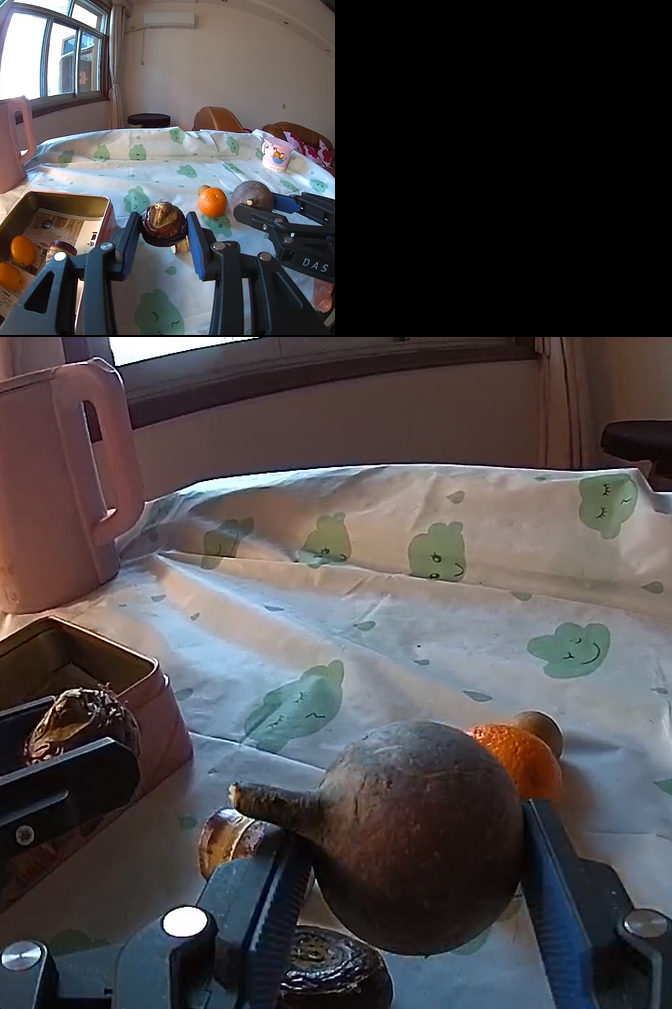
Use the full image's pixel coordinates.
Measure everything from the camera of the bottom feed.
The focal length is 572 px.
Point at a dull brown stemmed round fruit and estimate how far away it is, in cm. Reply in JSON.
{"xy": [423, 851], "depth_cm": 9.5}
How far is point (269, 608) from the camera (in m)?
0.367
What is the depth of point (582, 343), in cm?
212.6
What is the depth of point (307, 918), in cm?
17.6
